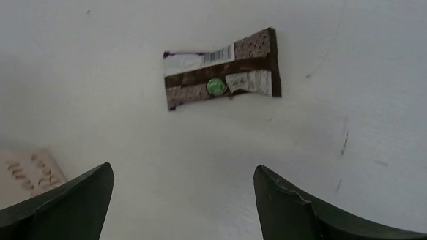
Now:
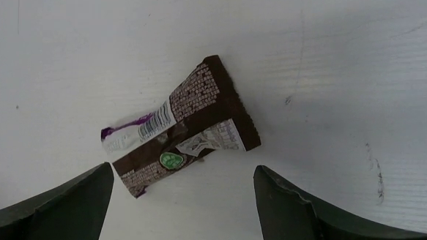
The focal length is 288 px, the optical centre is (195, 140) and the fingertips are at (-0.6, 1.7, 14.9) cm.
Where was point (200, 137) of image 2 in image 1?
[243, 77]
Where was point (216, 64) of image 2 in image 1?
[272, 34]
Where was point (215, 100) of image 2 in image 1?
[265, 56]
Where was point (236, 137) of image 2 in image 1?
[269, 85]
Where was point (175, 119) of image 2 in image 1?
[235, 57]
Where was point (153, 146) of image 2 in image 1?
[206, 73]
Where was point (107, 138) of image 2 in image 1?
[169, 57]
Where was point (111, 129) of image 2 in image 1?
[173, 53]
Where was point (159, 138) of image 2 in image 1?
[215, 68]
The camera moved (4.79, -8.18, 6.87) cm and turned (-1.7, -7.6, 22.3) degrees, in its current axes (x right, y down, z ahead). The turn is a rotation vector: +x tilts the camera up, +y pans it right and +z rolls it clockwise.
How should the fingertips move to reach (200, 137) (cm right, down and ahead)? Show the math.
Same point in image 1: (243, 77)
Lens distortion: small
Without the rotation = (243, 77) rotated by (1.7, 7.6, -22.3) degrees = (252, 45)
Disparity in y = 45 - 137 = -92 px
Pixels from centre = 45 - 140 = -95 px
Depth = (focal length * move down - pixels from centre * move ahead) / disparity = (288 * (-8.18) - (-95) * 6.87) / (-92) = (-2355.84 - (-652.65)) / (-92) = -1703.19 / (-92) = 18.5 cm
Right of the camera = (x - centre x) * depth / focal length = (200 - 195) * 18.5 / 288 = 0.3 cm
Down from the camera = (y - centre y) * depth / focal length = (137 - 140) * 18.5 / 288 = -0.2 cm
From the fingertips = (right, down, depth) - fingertips = (0.3, -0.2, 18.5) - (-0.6, 1.7, 14.9) = (0.9, -1.9, 3.6) cm
Between the fingers? no
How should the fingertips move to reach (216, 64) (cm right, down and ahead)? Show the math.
Same point in image 1: (272, 34)
Lens distortion: small
Without the rotation = (272, 34) rotated by (1.7, 7.6, -22.3) degrees = (264, -10)
Disparity in y = -10 - 64 = -74 px
Pixels from centre = -10 - 140 = -150 px
Depth = (focal length * move down - pixels from centre * move ahead) / disparity = (288 * (-8.18) - (-150) * 6.87) / (-74) = (-2355.84 - (-1030.5)) / (-74) = -1325.34 / (-74) = 17.9 cm
Right of the camera = (x - centre x) * depth / focal length = (216 - 195) * 17.9 / 288 = 1.3 cm
Down from the camera = (y - centre y) * depth / focal length = (64 - 140) * 17.9 / 288 = -4.7 cm
From the fingertips = (right, down, depth) - fingertips = (1.3, -4.7, 17.9) - (-0.6, 1.7, 14.9) = (1.9, -6.4, 3.0) cm
Between the fingers? no
